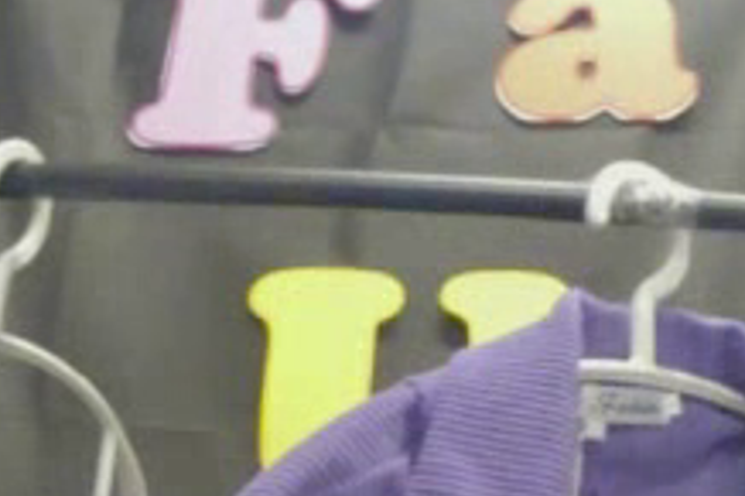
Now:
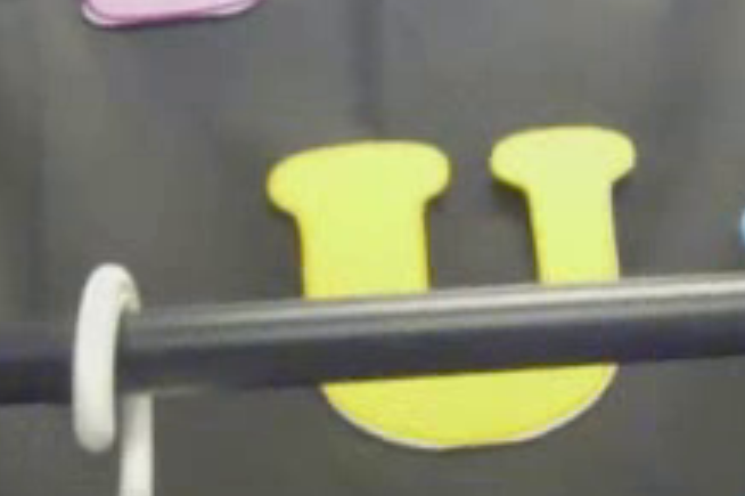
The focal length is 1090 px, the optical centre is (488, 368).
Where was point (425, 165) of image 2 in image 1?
[383, 293]
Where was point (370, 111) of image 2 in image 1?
[347, 243]
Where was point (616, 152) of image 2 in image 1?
[552, 296]
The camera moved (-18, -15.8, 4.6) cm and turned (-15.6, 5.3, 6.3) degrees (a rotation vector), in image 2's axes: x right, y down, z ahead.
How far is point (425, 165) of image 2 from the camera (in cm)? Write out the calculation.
In image 1: (383, 293)
Lens distortion: too large to triangulate
Depth by eye ~ 103.5 cm
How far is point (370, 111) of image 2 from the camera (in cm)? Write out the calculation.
In image 1: (347, 243)
Lens distortion: too large to triangulate
Depth by eye ~ 102.3 cm
